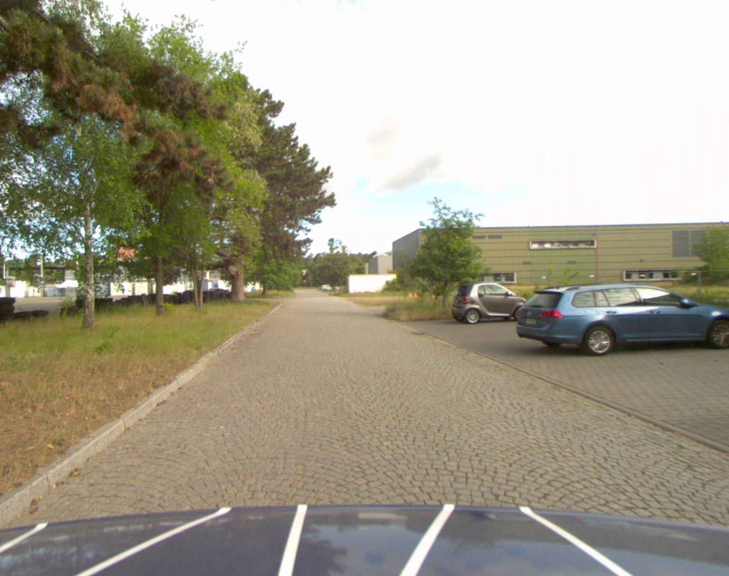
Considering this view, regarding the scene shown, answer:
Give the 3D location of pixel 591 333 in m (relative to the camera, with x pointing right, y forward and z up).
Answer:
(4.59, 9.74, -0.93)

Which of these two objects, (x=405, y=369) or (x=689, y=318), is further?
(x=689, y=318)

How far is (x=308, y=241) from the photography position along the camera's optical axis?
37310 mm

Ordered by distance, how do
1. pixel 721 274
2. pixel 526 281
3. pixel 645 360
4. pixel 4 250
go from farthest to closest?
pixel 526 281 > pixel 721 274 > pixel 4 250 > pixel 645 360

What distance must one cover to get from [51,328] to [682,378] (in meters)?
15.4

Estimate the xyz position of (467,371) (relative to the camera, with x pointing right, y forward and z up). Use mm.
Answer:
(1924, 8793, -1612)

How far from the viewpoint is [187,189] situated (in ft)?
25.6

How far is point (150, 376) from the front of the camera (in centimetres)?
687

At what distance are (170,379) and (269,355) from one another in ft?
11.8

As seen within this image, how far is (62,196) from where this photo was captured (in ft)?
39.6

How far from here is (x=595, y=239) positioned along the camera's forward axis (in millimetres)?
77380

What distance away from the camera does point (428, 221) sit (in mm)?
21716

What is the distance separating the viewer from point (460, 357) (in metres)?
10.7

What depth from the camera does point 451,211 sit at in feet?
66.5

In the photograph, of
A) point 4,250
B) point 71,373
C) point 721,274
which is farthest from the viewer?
point 721,274

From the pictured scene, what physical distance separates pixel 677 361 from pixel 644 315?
105 centimetres

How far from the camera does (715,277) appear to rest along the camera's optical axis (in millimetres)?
61527

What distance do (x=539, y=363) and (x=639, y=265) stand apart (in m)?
79.6

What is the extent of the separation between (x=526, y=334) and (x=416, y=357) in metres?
2.52

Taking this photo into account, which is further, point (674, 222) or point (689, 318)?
point (674, 222)

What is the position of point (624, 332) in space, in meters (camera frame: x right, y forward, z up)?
(5.23, 9.77, -0.91)

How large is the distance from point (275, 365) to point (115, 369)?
3.21m

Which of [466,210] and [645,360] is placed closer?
[645,360]
